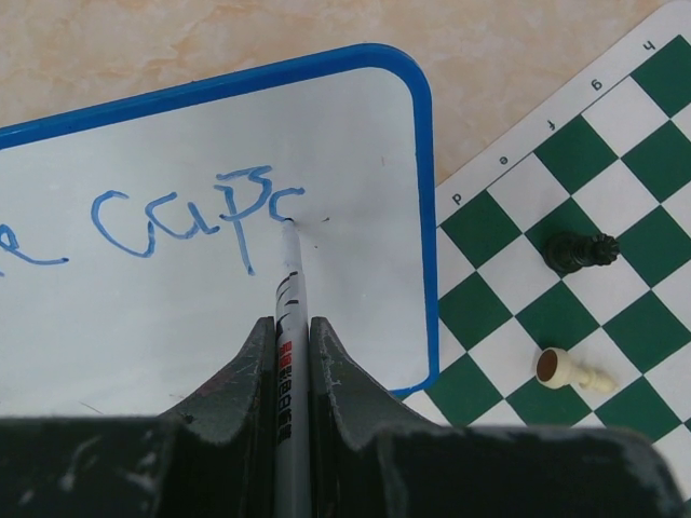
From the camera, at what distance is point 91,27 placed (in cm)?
32.7

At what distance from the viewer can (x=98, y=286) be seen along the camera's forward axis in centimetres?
19.7

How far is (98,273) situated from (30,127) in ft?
0.225

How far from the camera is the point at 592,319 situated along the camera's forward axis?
30.0 cm

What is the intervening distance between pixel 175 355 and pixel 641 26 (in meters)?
0.344

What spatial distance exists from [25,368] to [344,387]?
0.765 feet

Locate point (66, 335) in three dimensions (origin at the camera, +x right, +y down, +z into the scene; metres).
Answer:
(-0.139, 0.038, 0.221)

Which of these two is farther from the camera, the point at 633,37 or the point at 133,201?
the point at 633,37

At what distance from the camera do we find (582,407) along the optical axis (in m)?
0.299

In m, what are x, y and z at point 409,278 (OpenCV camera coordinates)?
(0.028, 0.009, 0.213)

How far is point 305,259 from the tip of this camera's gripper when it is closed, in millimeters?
53

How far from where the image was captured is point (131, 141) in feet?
0.485

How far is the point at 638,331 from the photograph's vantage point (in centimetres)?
29.8

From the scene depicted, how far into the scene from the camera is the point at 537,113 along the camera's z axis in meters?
0.306

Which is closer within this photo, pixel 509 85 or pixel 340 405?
pixel 340 405

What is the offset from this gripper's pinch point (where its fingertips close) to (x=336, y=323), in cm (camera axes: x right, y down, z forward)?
(1.1, 1.0, 8.2)

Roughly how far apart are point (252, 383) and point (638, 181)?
0.300m

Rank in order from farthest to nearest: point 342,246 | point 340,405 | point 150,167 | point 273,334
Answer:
1. point 342,246
2. point 150,167
3. point 273,334
4. point 340,405

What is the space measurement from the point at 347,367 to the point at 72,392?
235 mm

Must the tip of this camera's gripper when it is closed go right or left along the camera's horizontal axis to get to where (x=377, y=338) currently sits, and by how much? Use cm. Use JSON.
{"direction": "right", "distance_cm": 3.1}

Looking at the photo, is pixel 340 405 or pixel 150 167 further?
pixel 150 167

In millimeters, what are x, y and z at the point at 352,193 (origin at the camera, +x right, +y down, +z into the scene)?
(2, -24, 173)

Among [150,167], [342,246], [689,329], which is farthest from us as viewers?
[689,329]

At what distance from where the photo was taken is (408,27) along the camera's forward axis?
12.33 inches

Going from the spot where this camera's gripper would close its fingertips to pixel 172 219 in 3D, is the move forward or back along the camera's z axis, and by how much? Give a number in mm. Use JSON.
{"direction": "forward", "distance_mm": 26}

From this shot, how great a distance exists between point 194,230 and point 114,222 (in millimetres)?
30

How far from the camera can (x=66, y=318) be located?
0.212 m
